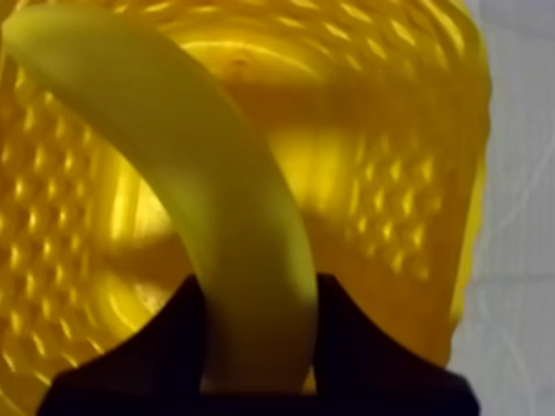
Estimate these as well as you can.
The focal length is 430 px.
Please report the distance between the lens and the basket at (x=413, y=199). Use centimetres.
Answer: I'd say 18.2 cm.
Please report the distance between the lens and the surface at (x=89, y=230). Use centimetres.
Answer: I'd say 20.8 cm.
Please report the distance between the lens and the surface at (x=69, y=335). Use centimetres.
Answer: I'd say 18.4 cm.
